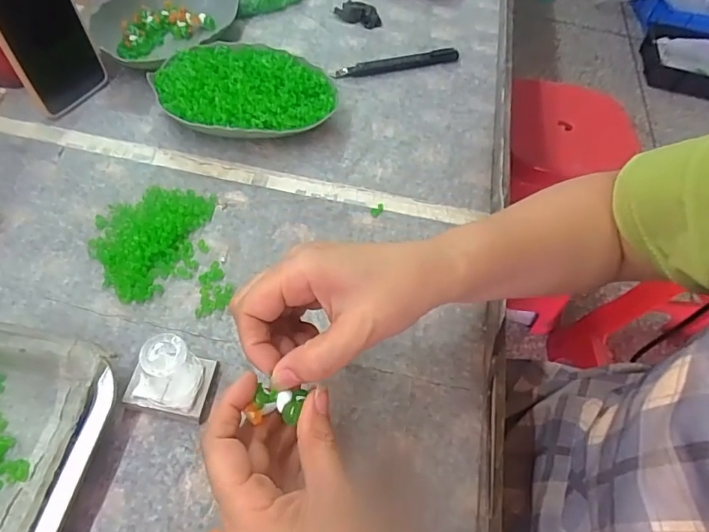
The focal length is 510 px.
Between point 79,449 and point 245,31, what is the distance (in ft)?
1.488

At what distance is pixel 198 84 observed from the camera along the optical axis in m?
0.442

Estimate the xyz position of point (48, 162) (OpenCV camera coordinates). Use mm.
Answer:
(-262, -89, 413)

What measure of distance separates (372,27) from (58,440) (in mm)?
514

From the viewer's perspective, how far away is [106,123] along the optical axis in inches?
17.66

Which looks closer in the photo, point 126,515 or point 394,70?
point 126,515

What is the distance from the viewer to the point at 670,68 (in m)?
1.857

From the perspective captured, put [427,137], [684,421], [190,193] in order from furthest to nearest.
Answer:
1. [427,137]
2. [190,193]
3. [684,421]

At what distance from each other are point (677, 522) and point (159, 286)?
32.5cm

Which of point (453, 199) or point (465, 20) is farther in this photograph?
point (465, 20)

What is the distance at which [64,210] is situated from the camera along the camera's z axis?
15.27 inches

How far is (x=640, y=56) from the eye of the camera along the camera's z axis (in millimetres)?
1933

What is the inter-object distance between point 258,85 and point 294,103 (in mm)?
38

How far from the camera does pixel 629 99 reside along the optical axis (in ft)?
5.847

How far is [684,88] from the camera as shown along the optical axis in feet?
6.069

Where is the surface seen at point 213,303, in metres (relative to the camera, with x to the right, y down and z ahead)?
(-0.103, 0.027, 0.362)

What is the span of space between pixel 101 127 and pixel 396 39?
334 mm

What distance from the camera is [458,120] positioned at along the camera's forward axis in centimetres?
51.1

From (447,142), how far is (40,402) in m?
0.395

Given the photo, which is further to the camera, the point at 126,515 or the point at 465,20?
the point at 465,20

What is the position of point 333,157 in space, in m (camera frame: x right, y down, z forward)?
(-0.019, -0.099, 0.461)

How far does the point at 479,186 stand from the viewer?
0.464 metres

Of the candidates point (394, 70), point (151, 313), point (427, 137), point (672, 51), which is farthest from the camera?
point (672, 51)
